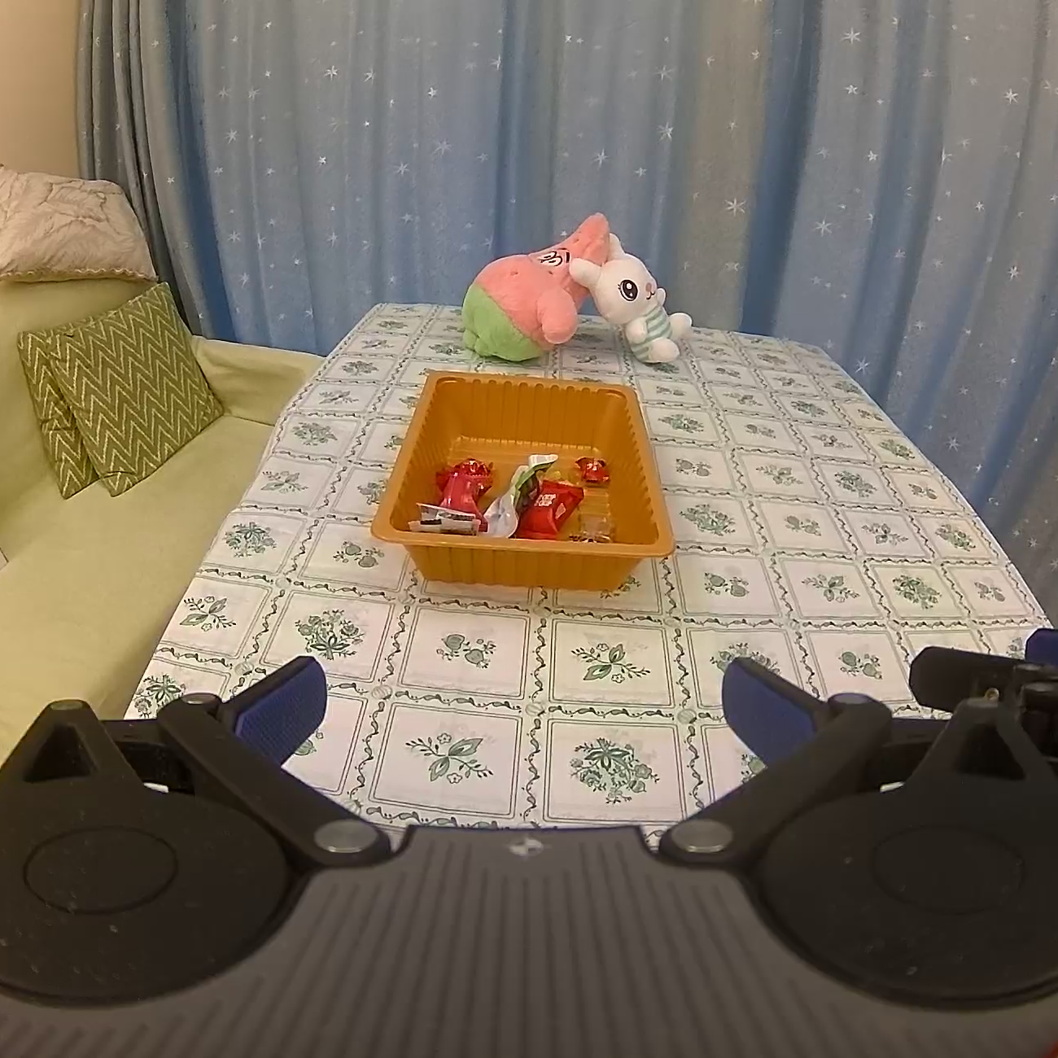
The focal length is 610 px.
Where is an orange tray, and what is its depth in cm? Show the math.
Pixel: (521, 561)
Opposite edges: (391, 474), (661, 490)
Size in pixels = sqrt((661 - 391)^2 + (490 - 474)^2) = 270 px
Physical size ≈ 21.6 cm
Depth = focal length * physical size / size in pixels = 610 * 21.6 / 270 = 48.8 cm
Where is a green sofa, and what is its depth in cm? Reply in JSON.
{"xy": [54, 570], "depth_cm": 87.4}
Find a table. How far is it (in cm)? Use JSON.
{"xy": [785, 570], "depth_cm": 50.3}
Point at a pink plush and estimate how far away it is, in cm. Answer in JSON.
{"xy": [526, 300], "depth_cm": 74.3}
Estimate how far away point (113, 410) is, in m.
1.052
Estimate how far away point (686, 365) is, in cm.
84.9
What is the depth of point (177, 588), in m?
0.905
